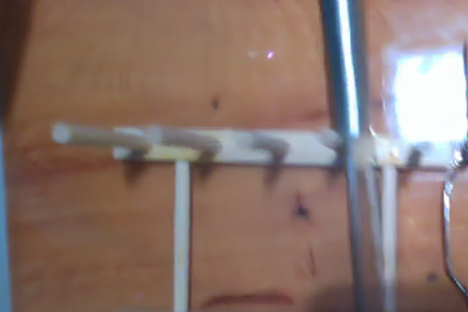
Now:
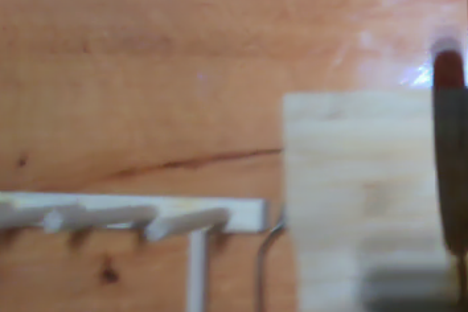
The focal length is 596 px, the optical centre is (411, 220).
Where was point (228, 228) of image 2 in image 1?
[416, 165]
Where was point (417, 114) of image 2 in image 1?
out of view
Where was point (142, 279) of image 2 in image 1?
[331, 216]
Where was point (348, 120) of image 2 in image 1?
out of view
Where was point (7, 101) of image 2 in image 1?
[199, 46]
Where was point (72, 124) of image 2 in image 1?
[263, 69]
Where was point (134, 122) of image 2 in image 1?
[322, 66]
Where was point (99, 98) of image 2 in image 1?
[290, 43]
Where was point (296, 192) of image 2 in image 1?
out of view
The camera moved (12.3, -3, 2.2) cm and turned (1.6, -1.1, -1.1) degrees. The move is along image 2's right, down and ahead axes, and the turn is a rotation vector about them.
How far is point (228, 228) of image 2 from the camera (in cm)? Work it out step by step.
Same point in image 1: (416, 165)
Lens distortion: small
Corrected for the turn = (416, 165) rotated by (-1.6, 1.1, 1.1) degrees = (428, 182)
Parallax in x = 428 - 228 = 200 px
Pixels from centre = 428 - 411 = 17 px
Depth = (focal length * move right - pixels from centre * move ahead) / parallax = (596 * 12.3 - 17 * 2.2) / 200 = (7330.8 - 37.4) / 200 = 7293.4 / 200 = 36.5 cm
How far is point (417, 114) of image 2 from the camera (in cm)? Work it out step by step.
Same point in image 1: out of view, so can't triangulate
Depth ≈ 35.4 cm
